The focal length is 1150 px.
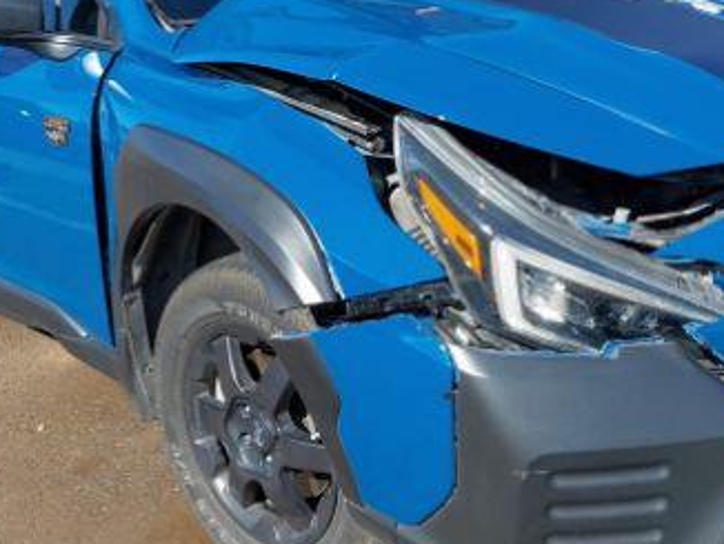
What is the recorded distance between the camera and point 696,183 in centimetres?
218

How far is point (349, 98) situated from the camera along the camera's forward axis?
2328mm

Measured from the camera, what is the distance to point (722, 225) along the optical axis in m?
2.07

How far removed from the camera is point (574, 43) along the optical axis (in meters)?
2.39

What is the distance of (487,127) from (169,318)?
3.15ft

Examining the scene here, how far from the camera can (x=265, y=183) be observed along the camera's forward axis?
228 cm

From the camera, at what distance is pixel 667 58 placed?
237cm

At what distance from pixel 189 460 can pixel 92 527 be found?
48 cm

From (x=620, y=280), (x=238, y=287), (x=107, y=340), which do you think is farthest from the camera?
(x=107, y=340)

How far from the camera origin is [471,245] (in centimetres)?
201

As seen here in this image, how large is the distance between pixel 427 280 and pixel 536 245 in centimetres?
20

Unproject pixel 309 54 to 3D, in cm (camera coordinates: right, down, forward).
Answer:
(-11, -45, 236)

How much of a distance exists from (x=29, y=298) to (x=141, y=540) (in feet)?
2.50

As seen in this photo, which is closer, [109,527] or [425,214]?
[425,214]

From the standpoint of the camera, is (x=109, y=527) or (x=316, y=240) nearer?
(x=316, y=240)

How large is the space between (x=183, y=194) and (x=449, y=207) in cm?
68

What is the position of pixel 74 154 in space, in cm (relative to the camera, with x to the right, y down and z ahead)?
(-72, -30, 285)

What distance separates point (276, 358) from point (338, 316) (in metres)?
0.35

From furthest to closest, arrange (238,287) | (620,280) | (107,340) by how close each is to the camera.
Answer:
1. (107,340)
2. (238,287)
3. (620,280)

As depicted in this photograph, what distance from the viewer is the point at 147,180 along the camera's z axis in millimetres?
2573

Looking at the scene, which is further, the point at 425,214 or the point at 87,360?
the point at 87,360

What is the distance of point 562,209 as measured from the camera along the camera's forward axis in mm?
2096

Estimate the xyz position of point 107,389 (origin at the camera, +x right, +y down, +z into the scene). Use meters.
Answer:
(-0.88, 0.41, 3.98)
